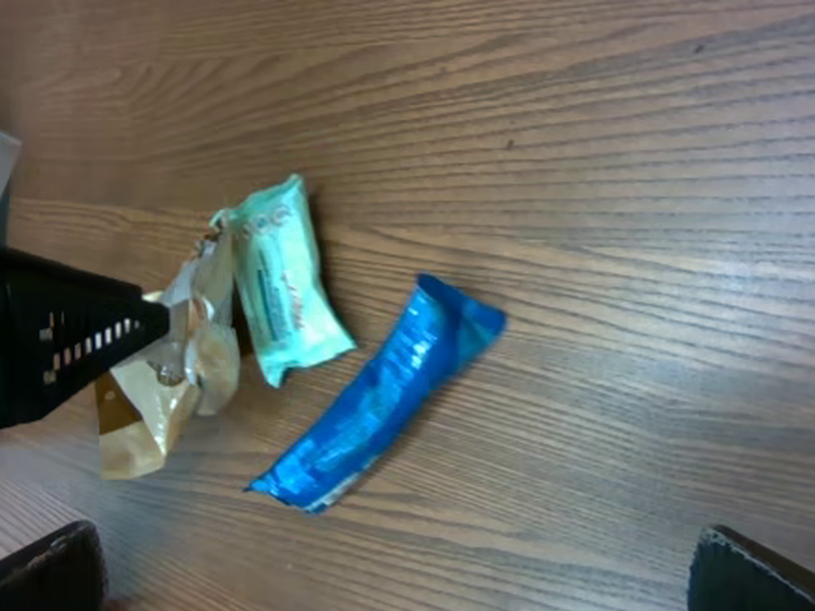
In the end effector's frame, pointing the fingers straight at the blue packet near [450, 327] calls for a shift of 3.1 cm right and 6.8 cm down.
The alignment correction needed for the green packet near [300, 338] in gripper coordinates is 6.3 cm left and 9.7 cm down.
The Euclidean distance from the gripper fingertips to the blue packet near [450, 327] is 25.5 cm.
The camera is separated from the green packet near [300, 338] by 40.1 cm.
